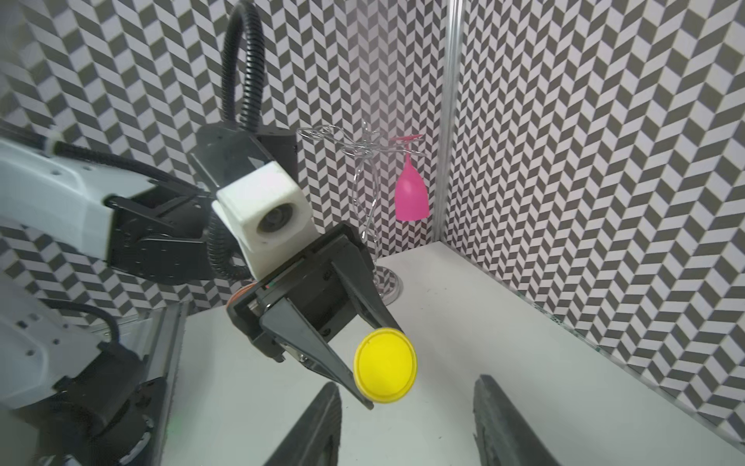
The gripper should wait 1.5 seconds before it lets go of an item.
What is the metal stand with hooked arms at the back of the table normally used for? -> It is normally used for hanging things up.
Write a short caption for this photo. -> Robot arms at a white table
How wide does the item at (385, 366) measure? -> About 0.033 m
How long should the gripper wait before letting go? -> It should wait 1.5 seconds.
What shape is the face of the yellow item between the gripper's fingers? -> Round, like a circle
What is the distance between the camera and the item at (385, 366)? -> About 0.133 m
